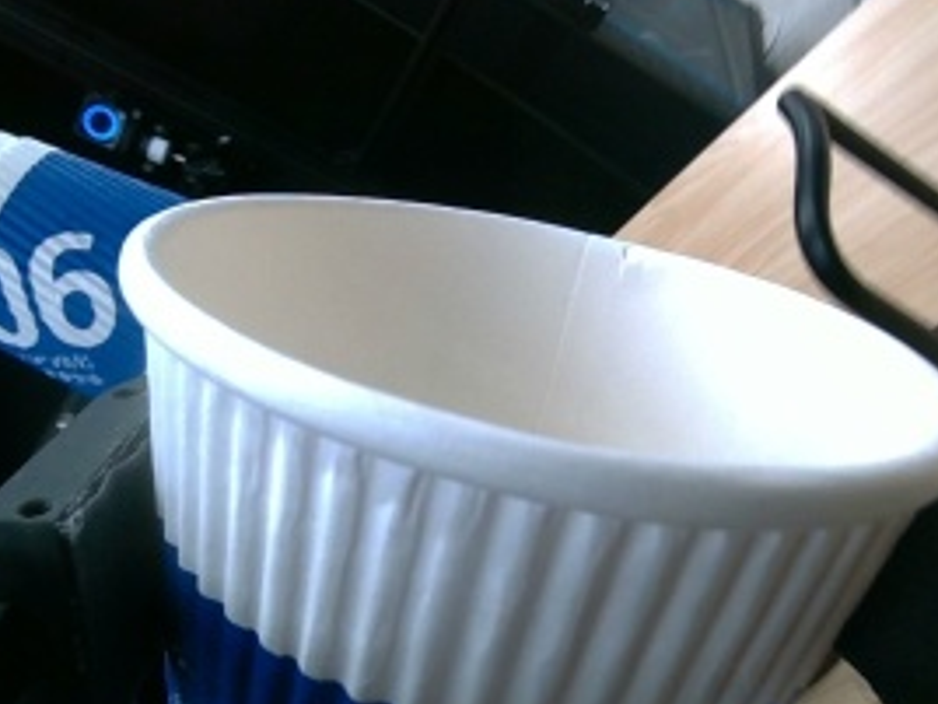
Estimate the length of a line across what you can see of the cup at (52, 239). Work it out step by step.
Actual span: about 5.7 cm
Edges: (8, 352), (83, 163)
Apparent span = sqrt((83 - 8)^2 + (352 - 163)^2) = 203 px
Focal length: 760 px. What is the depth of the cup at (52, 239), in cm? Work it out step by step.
Depth = focal length * actual span / apparent span = 760 * 5.7 / 203 = 21.3 cm
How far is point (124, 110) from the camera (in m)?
1.30
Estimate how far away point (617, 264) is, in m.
0.11
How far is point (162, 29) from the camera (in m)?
1.30
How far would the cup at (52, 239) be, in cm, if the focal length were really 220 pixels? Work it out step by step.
Depth = focal length * actual span / apparent span = 220 * 5.7 / 203 = 6.2 cm
